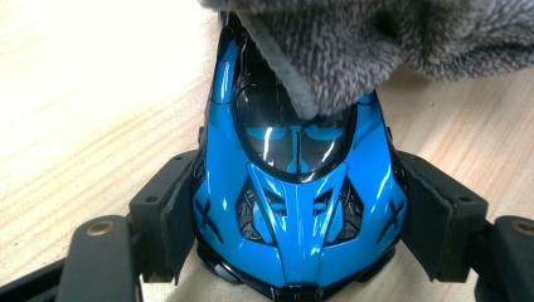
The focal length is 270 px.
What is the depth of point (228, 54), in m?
0.09
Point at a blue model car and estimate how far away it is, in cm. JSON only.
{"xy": [301, 201], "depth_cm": 7.1}
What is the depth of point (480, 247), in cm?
6.0
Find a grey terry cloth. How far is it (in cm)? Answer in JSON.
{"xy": [334, 44], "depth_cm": 8.6}
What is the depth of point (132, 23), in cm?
16.2
